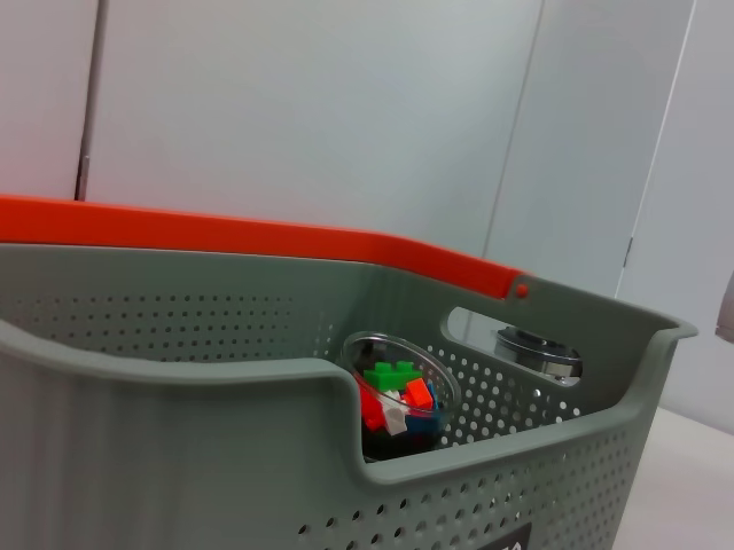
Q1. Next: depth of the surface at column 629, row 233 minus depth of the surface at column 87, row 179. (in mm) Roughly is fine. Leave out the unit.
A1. 555

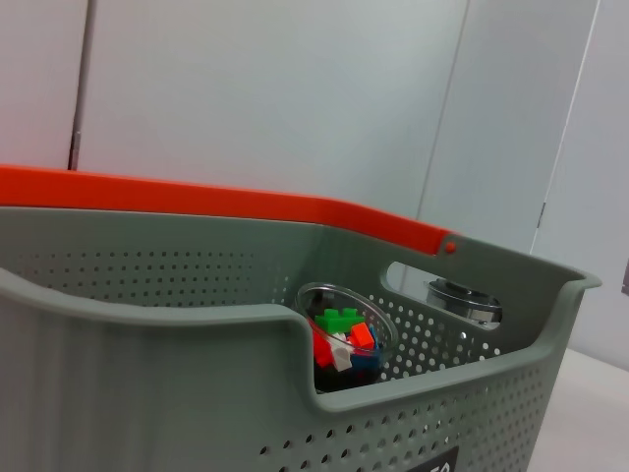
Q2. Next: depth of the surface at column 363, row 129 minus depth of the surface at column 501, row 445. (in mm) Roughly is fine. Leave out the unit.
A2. 251

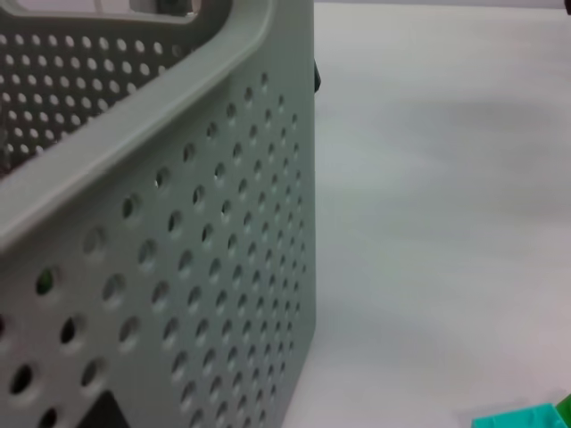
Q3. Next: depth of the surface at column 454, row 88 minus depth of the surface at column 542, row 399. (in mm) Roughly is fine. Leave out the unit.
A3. 247

